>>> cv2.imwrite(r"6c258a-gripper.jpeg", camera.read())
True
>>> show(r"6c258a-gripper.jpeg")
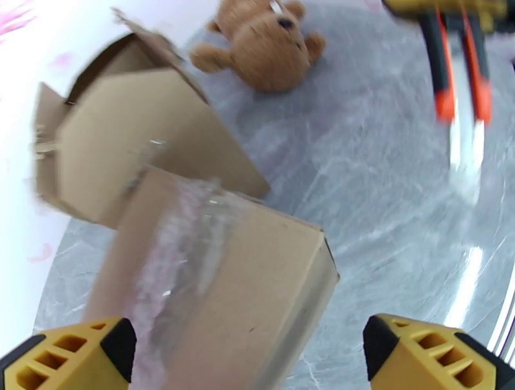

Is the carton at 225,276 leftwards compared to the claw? Yes
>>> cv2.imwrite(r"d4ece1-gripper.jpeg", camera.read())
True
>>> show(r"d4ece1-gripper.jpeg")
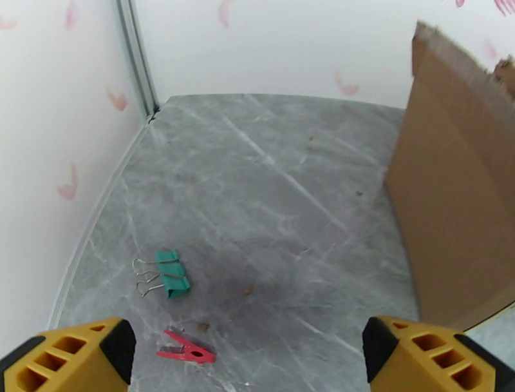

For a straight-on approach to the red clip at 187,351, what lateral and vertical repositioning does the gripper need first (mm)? Left: 60mm, down: 133mm
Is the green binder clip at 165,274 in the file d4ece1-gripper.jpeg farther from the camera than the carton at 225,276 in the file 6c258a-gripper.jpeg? Yes
